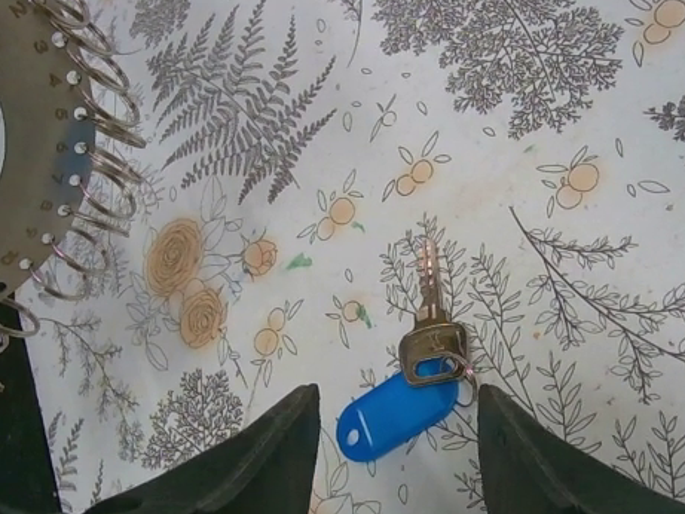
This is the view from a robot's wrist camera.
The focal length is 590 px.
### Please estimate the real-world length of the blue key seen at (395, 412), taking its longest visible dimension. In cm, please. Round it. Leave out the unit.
4

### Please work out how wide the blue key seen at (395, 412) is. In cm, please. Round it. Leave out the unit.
2

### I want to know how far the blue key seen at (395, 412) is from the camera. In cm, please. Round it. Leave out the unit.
20

